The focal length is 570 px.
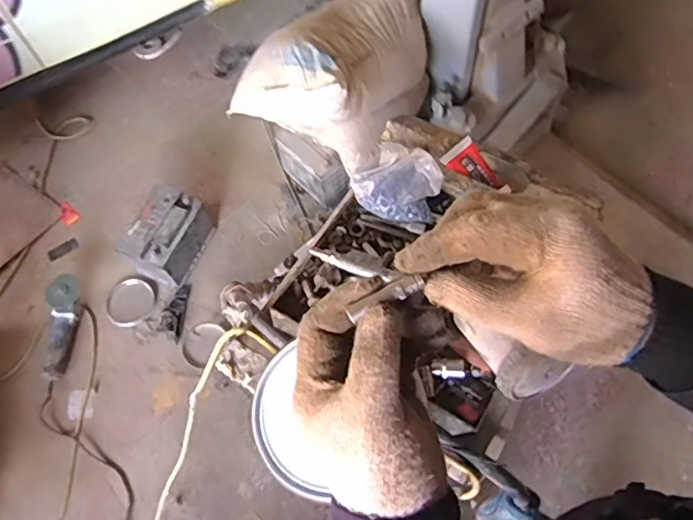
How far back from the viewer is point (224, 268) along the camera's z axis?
1820mm

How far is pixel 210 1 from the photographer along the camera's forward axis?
76.15 inches

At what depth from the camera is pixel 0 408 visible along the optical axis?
5.216 ft

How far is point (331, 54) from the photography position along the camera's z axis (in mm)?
1398

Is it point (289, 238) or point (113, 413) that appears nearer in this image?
point (113, 413)

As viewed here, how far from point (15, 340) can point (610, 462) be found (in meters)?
1.737

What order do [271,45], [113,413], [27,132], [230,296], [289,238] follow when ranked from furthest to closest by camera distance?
[27,132] → [289,238] → [113,413] → [271,45] → [230,296]

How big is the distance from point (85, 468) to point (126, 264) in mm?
586

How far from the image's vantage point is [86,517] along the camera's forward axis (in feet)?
4.890

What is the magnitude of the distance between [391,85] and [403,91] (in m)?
0.055

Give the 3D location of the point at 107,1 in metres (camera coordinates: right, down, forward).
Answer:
(-0.729, -0.789, 1.741)

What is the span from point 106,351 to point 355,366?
1534 mm

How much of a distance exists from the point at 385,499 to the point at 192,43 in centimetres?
214.9

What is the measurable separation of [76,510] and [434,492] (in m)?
1.480

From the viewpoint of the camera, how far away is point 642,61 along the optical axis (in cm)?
191.8

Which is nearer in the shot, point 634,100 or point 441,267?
point 441,267

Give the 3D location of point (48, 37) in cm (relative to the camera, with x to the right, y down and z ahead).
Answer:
(-89.0, -66.4, 170.1)

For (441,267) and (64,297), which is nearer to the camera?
(441,267)

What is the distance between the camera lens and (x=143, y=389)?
1636 mm

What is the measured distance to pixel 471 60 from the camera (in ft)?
5.241

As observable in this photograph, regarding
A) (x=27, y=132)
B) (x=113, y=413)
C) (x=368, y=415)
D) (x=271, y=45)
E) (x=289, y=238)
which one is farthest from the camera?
(x=27, y=132)

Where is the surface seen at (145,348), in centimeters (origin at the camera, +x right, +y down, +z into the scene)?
(-58.9, 25.9, 167.1)

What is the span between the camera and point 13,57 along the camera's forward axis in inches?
66.47
